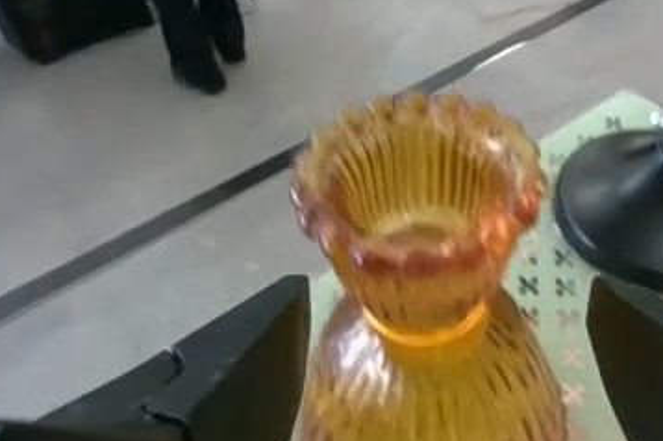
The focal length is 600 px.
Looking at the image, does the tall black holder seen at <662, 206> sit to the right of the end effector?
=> Yes.
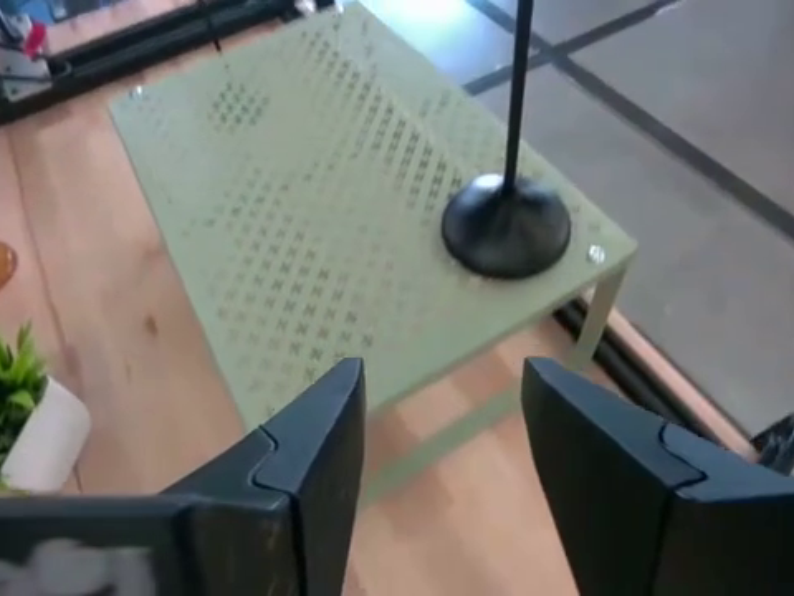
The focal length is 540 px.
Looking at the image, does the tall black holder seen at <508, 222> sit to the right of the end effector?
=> Yes.
